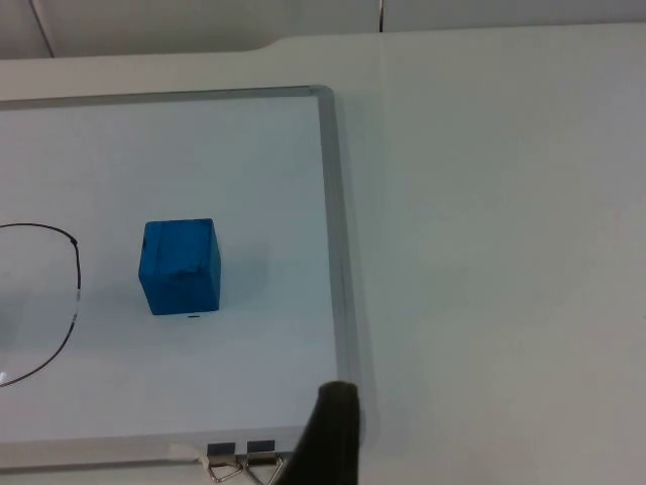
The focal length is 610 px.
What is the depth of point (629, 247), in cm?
49.0
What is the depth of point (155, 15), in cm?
70.2
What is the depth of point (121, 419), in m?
0.403
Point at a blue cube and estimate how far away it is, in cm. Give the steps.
Position in the image: (180, 266)
Edges: (177, 221), (181, 314)
Size in pixels = sqrt((181 - 177)^2 + (314 - 221)^2) = 93 px
Physical size ≈ 6.7 cm
Depth = focal length * physical size / size in pixels = 610 * 6.7 / 93 = 43.9 cm
